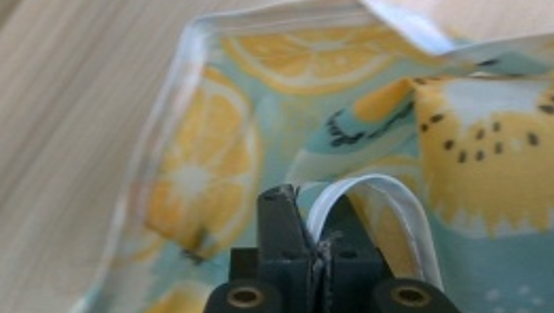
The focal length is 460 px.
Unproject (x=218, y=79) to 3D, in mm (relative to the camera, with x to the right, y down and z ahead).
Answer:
(-25, -32, 195)

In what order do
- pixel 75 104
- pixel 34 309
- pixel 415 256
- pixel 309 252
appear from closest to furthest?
pixel 309 252
pixel 415 256
pixel 34 309
pixel 75 104

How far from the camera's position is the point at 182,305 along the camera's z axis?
172 mm

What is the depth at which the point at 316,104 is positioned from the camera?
0.18m

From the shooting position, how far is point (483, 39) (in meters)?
0.20

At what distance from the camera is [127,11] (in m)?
0.21

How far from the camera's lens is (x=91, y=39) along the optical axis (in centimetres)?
20.7

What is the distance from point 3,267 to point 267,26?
0.480 ft

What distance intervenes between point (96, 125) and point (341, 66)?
10.6 cm

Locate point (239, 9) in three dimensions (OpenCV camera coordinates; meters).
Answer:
(-0.016, -0.064, 0.207)

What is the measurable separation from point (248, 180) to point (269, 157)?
0.041ft

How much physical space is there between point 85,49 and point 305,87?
101mm

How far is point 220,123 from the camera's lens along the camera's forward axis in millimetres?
192

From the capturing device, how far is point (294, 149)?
18.3 cm

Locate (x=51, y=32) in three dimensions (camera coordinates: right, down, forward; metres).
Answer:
(-0.102, -0.056, 0.209)

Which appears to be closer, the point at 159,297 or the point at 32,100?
the point at 159,297

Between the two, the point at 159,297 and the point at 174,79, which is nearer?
the point at 159,297

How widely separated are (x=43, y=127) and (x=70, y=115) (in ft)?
0.04

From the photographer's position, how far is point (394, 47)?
7.15 inches

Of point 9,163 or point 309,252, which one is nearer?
point 309,252

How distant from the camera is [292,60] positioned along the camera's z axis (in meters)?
0.19

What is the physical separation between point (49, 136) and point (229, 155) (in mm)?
79

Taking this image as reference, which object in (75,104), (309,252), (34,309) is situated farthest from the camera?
(75,104)
